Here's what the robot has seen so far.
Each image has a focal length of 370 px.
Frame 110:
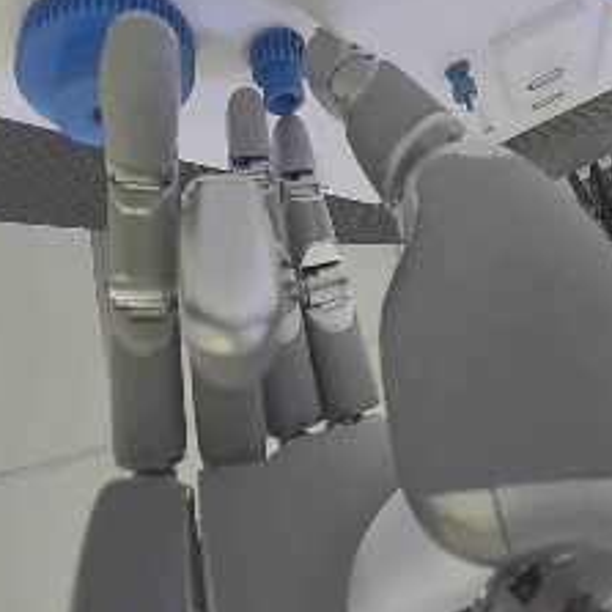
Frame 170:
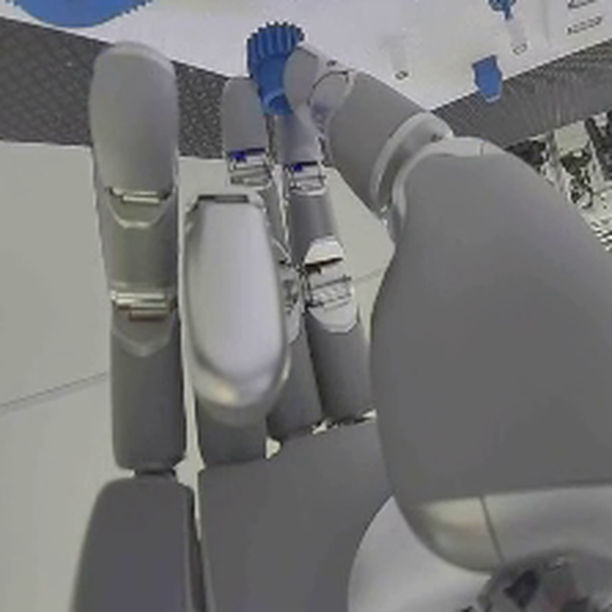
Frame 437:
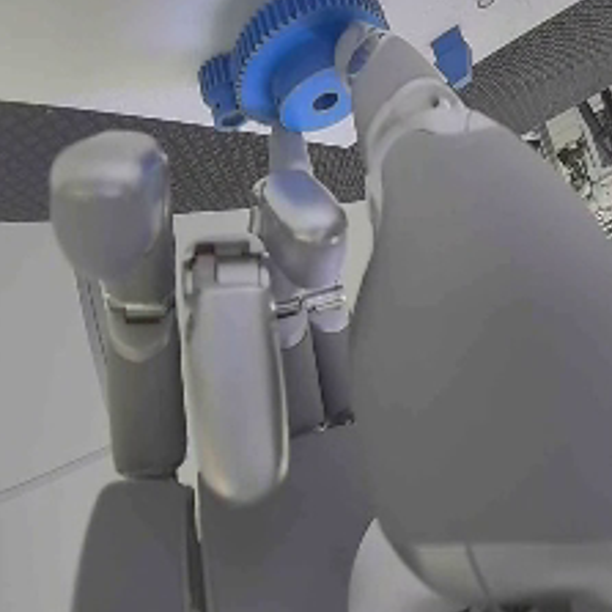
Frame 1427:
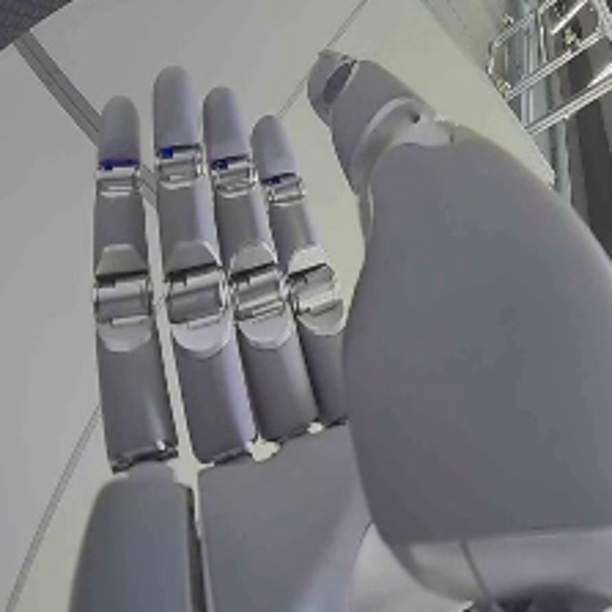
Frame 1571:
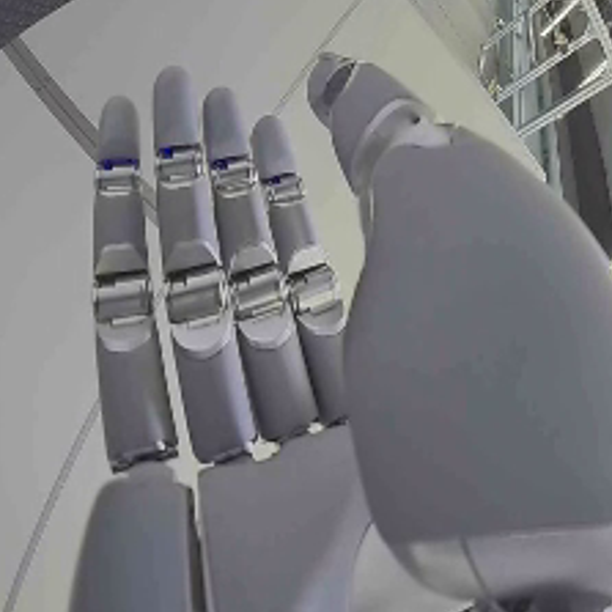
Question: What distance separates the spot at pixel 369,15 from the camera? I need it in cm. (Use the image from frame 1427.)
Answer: 117.8

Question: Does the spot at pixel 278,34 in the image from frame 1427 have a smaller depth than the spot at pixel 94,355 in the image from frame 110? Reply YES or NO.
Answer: NO

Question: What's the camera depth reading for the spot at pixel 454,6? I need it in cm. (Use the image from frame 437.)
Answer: 14.8

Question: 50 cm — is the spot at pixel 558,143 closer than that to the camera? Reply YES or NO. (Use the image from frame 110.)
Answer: YES

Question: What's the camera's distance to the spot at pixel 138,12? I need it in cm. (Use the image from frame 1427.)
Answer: 100.4

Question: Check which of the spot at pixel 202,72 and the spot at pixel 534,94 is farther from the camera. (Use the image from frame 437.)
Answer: spot at pixel 534,94

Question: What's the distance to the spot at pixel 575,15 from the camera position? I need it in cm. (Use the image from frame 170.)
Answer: 15.3

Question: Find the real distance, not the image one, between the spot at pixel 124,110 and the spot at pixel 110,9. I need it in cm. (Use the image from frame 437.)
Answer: 6.4

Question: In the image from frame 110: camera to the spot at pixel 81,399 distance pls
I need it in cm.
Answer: 94.0

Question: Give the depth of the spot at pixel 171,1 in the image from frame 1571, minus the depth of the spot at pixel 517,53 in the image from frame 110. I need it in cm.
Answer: 88.1

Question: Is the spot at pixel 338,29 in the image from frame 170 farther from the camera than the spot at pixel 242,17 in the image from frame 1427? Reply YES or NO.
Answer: NO

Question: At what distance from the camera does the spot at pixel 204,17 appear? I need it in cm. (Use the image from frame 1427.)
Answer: 107.7

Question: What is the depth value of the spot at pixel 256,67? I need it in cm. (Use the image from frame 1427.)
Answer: 116.4

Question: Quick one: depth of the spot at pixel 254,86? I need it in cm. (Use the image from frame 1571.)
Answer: 118.2

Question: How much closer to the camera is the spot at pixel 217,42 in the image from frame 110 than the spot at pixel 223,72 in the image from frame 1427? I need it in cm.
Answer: 101.2

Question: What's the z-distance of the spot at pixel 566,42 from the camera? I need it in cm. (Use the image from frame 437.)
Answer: 22.0

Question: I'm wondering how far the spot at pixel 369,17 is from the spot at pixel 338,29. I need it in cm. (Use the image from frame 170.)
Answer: 1.7

